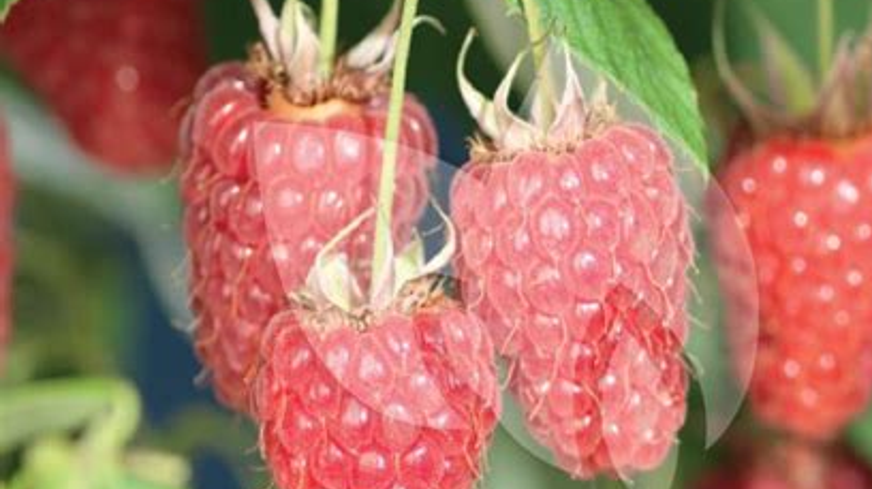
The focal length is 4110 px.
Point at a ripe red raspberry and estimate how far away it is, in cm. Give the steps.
Location: (580, 280)
Edge pixels: (571, 88), (618, 472)
Apparent size = sqrt((618 - 571)^2 + (472 - 88)^2) = 387 px
Actual size: about 3.4 cm
Distance from the camera = focal length * actual size / apparent size = 4110 * 3.4 / 387 = 36.1 cm
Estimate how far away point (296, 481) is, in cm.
36.8
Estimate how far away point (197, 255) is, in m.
0.391
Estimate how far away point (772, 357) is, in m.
0.426
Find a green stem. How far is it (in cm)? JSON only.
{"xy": [405, 35], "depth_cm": 34.9}
